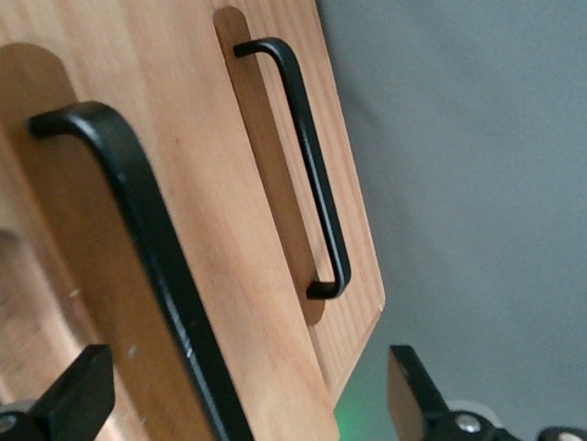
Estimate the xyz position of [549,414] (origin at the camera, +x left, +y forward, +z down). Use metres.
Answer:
(-0.227, 0.433, 0.172)

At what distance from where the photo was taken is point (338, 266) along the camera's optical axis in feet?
0.963

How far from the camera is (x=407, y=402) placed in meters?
0.118

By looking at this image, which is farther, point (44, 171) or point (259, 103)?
point (259, 103)

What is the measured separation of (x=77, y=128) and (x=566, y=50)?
0.306m

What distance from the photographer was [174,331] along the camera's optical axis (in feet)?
0.462

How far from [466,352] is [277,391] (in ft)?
0.825

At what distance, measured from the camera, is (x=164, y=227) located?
135 millimetres

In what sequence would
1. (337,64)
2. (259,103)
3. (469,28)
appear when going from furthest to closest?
(337,64) > (469,28) > (259,103)

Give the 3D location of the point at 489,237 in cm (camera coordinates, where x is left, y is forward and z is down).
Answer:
(-15.7, 38.4, 1.3)

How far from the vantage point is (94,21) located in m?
0.163

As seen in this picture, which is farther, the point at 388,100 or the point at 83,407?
the point at 388,100

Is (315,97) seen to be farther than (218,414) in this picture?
Yes

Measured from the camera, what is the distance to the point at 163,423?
6.92 inches

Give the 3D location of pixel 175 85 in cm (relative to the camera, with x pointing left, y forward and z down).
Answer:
(5.2, 20.0, -5.9)

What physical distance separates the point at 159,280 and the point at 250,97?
0.157 meters

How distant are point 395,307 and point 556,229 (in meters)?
0.162

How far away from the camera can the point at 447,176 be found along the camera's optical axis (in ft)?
1.233

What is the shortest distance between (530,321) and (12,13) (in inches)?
16.32

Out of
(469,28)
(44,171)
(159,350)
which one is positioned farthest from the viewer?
(469,28)

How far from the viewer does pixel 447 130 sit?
359 millimetres

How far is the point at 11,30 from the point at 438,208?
332 mm

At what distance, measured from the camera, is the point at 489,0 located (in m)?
0.307
